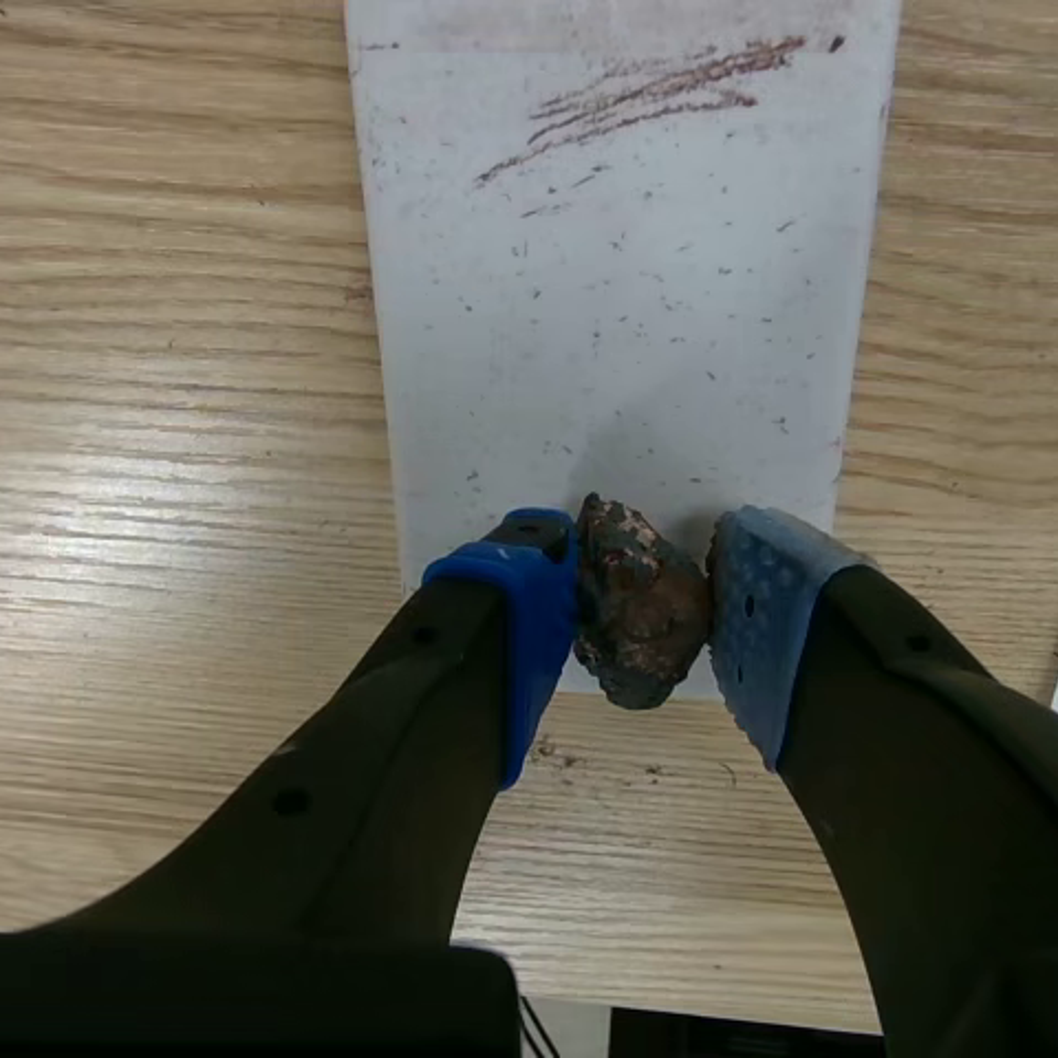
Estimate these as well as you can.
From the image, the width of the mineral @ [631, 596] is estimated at 20 mm.
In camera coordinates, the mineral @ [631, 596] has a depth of 129 mm.
